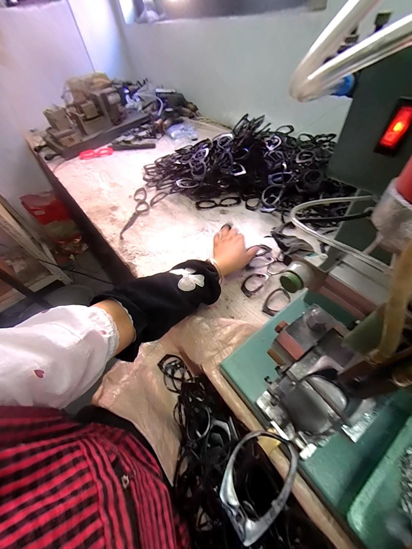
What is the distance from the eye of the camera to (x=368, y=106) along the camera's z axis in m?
0.157

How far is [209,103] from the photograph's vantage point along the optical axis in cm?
138.3

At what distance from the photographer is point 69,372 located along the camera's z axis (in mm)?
232

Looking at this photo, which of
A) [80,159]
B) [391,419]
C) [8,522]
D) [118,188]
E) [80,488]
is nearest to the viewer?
[8,522]

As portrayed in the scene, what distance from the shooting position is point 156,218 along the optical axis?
0.717 m

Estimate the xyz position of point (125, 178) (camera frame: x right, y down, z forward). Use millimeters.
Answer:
(-331, -394, 886)

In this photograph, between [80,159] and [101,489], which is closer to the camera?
[101,489]

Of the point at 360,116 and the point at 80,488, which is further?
the point at 80,488

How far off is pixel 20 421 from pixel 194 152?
0.802 metres

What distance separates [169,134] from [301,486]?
1296 millimetres

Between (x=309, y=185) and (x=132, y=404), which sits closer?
(x=132, y=404)

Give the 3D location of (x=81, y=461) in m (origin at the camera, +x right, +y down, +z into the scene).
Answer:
(-0.121, 0.182, 0.210)

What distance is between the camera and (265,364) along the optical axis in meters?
0.367

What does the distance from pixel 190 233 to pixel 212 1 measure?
3.643 feet

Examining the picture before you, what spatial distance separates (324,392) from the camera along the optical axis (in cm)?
20.5

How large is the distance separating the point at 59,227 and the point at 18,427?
64.04 inches

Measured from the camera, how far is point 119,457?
253mm

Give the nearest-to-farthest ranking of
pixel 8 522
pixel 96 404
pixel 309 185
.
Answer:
1. pixel 8 522
2. pixel 96 404
3. pixel 309 185

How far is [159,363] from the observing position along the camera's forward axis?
1.691ft

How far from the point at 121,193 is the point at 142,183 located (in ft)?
0.288

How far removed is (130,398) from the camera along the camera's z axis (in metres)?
0.387

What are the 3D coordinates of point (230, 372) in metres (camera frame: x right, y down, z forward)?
(0.042, 0.165, 0.364)

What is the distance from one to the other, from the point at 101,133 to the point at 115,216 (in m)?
0.592
